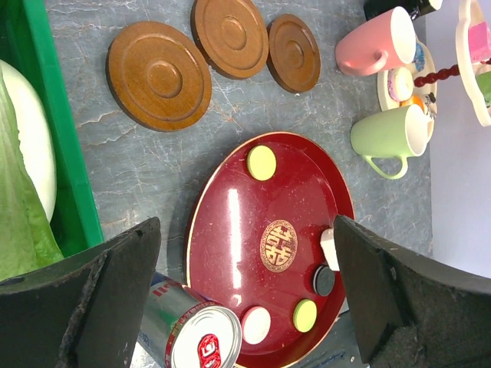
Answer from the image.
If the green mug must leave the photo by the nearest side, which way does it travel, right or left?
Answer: Right
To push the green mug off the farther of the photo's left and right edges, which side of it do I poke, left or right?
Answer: Right
